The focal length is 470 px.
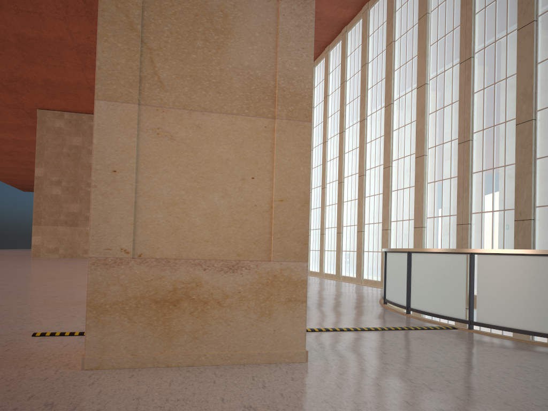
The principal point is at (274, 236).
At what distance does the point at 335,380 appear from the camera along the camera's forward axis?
5.94m

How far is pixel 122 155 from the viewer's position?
6295 mm

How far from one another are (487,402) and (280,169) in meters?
3.96

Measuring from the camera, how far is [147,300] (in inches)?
250

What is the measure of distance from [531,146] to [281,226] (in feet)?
44.3

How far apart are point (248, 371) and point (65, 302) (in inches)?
348

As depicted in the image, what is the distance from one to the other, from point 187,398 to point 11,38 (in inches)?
1601

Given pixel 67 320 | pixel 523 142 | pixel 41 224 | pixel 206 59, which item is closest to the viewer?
pixel 206 59

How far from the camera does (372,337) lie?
29.6 ft

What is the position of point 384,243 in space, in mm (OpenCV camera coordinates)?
(6181, 374, 26489)

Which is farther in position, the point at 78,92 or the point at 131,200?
the point at 78,92

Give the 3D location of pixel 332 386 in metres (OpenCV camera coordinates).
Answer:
(0.70, 1.80, 5.70)

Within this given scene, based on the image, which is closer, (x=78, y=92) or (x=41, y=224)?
(x=78, y=92)

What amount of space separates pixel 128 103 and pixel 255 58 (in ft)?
6.30

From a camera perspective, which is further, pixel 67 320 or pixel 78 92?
pixel 78 92

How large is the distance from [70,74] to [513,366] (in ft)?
152

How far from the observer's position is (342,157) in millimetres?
32715

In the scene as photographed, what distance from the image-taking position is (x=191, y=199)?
6551mm

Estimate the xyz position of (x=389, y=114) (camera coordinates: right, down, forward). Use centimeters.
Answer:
(645, -684, 2648)

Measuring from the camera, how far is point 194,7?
6615mm

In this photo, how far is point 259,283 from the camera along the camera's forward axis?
6749 mm

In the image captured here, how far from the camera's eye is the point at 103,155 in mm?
6229

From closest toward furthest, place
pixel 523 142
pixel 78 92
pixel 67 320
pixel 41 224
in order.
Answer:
pixel 67 320 → pixel 523 142 → pixel 78 92 → pixel 41 224
